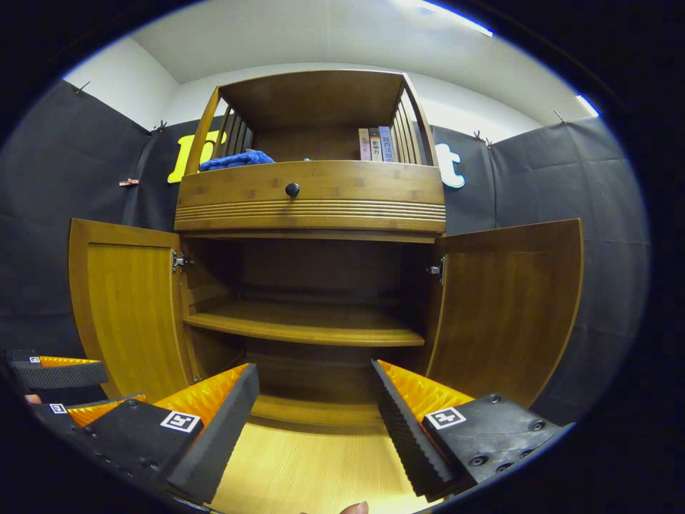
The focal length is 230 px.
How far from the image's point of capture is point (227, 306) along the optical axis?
0.568 m

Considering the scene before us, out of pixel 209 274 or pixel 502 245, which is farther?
pixel 209 274

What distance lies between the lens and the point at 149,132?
73.7 cm

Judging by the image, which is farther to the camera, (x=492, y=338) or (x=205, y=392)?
(x=492, y=338)

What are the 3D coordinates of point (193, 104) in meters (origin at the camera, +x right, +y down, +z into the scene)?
(-0.822, -1.048, 0.841)

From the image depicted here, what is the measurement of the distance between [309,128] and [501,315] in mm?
961

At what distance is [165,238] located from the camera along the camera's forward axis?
344 millimetres

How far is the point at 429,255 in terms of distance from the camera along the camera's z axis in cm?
44.2

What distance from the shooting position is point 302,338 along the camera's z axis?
1.334 feet

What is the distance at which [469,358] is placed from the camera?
26.5 cm

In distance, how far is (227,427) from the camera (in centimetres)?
6.4

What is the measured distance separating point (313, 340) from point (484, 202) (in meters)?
1.127

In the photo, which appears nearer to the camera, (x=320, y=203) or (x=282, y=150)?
(x=320, y=203)

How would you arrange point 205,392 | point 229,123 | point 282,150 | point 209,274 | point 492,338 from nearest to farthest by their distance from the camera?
1. point 205,392
2. point 492,338
3. point 209,274
4. point 229,123
5. point 282,150

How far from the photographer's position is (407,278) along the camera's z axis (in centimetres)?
59.7

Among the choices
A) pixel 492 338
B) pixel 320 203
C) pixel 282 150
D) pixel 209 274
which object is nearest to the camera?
pixel 492 338

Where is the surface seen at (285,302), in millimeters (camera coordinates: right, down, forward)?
(-183, 166, 706)

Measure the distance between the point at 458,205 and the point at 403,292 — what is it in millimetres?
660

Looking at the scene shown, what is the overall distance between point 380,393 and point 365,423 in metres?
0.545

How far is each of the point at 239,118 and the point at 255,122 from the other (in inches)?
2.96

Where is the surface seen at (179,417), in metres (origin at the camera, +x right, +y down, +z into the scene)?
(-0.060, 0.071, 0.049)

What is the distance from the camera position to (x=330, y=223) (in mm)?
395

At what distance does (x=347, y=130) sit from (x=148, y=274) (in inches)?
35.42
